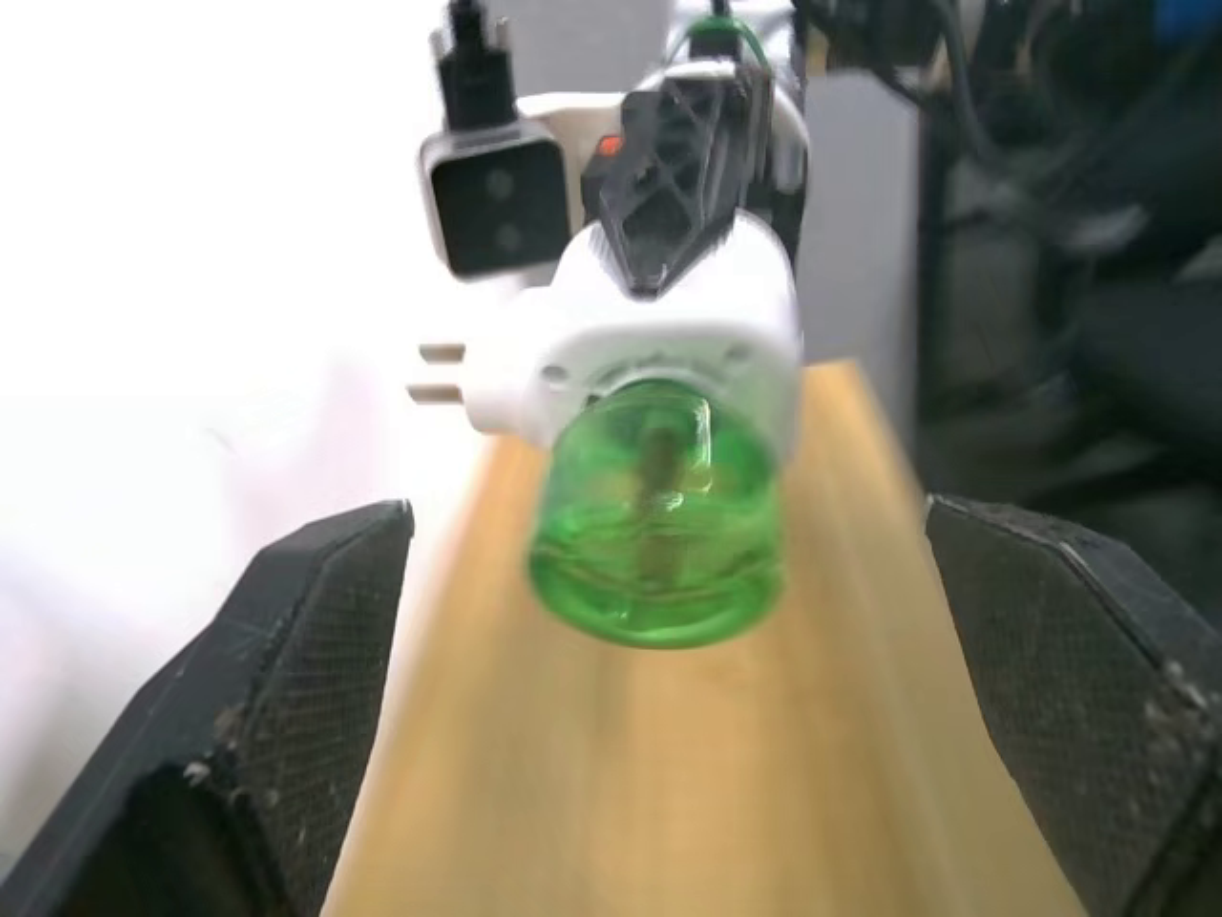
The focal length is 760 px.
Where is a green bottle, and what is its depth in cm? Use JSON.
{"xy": [655, 549], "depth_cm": 11.7}
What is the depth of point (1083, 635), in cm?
7.0
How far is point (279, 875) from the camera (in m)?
0.063
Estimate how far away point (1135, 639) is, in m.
0.064
